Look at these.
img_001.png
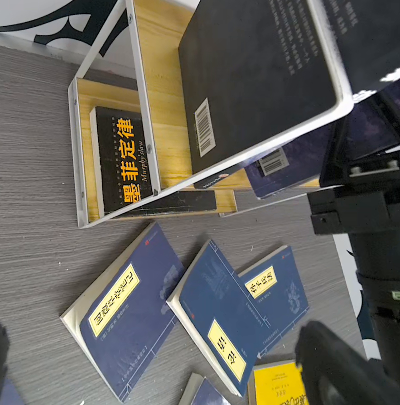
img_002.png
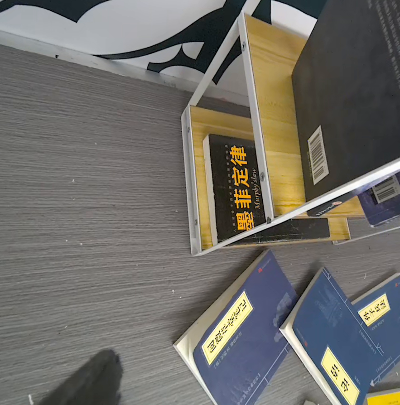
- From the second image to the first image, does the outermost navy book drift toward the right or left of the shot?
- left
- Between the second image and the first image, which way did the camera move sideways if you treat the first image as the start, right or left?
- left
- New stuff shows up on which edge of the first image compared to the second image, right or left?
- right
